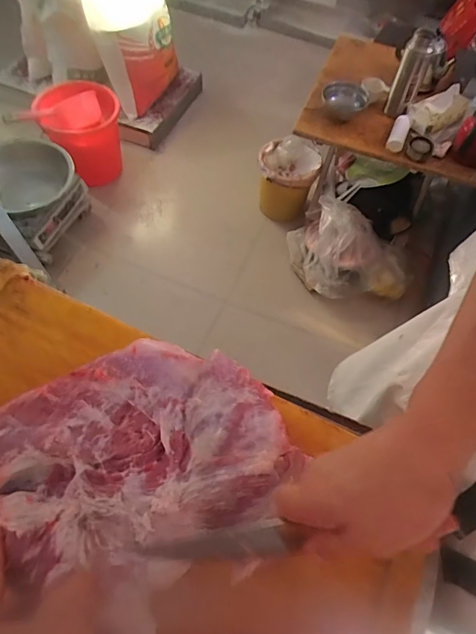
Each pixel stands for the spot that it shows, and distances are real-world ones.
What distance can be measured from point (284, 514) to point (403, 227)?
157.7 cm

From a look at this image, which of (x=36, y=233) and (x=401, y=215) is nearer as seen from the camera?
(x=36, y=233)

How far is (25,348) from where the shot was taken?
1.600 feet

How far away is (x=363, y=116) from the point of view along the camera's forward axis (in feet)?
4.55

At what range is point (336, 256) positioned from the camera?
4.843 feet

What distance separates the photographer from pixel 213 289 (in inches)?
68.17

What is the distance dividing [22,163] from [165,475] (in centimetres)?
149.4

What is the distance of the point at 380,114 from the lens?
1.44 m

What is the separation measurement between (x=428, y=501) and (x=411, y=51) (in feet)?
4.60

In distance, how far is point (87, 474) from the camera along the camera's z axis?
0.37 m

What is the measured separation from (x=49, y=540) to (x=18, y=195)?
1.47m

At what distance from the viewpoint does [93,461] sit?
37.1cm

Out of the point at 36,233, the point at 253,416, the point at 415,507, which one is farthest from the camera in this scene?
the point at 36,233

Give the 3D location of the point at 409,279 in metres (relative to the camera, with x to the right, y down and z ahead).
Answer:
(0.674, -0.148, 1.659)

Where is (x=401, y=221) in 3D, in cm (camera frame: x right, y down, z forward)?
(65.0, -37.7, 167.0)

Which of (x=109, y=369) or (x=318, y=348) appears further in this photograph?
(x=318, y=348)

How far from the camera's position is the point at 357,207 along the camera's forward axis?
1.61 metres

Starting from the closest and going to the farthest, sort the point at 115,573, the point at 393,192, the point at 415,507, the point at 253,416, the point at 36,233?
the point at 415,507 < the point at 115,573 < the point at 253,416 < the point at 36,233 < the point at 393,192

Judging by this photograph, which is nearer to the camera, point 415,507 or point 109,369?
point 415,507

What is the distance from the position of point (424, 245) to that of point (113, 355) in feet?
5.12

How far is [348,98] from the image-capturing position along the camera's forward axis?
4.585 feet

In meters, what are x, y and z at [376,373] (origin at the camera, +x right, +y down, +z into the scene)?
(0.209, 0.085, 0.637)

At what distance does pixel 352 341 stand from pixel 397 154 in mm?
655
